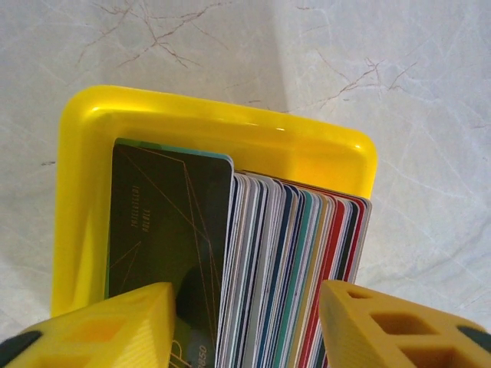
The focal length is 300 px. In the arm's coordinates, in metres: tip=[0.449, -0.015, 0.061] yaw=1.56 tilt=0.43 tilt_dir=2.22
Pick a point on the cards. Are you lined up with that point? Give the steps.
Cards: at (284, 261)
Spot straight below the gripper: (246, 298)
Error right in the image ≈ 0.009 m
Error up in the image ≈ 0.014 m
Image right, in the arm's axes = (cos(yaw), sin(yaw)) = (cos(1.56), sin(1.56)) = (0.011, 1.000)
Image up, in the arm's axes = (-sin(yaw), cos(yaw)) = (-1.000, 0.011)
Move = error right · image right + error up · image up = 0.009 · (0.011, 1.000) + 0.014 · (-1.000, 0.011) = (-0.014, 0.009) m
Target = tip + move = (0.449, -0.015) + (-0.014, 0.009) = (0.435, -0.006) m
Length of the move = √((-0.014)² + 0.009²) = 0.017 m
Lined up (within 0.02 m)? 0.017 < 0.02, so yes
